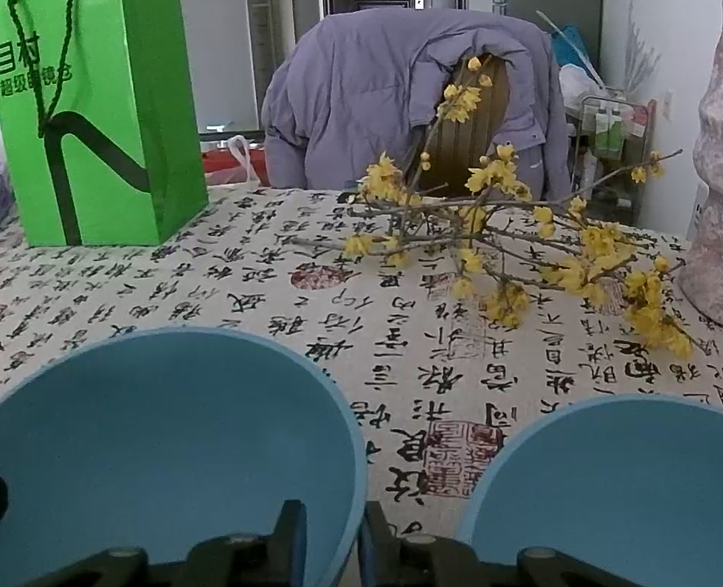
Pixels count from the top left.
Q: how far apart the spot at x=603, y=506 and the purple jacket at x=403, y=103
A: 98.5 cm
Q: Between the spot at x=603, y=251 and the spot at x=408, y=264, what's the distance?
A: 15.8 cm
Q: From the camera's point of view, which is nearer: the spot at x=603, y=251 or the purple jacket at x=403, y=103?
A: the spot at x=603, y=251
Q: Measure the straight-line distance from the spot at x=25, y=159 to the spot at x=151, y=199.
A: 15.9 cm
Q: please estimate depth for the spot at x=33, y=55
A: 41.6 cm
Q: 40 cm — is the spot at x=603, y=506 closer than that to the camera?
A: yes
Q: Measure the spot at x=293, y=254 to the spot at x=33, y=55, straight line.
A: 32.1 cm
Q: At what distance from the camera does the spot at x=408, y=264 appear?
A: 44.2 cm
